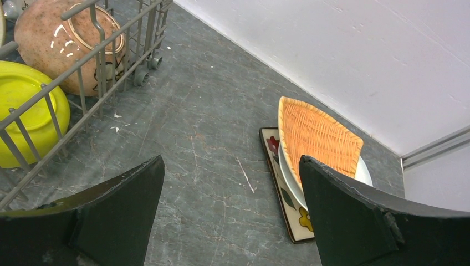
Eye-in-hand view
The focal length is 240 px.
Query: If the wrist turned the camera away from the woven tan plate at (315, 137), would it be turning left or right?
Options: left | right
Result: left
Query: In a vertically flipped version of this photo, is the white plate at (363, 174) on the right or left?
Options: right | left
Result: right
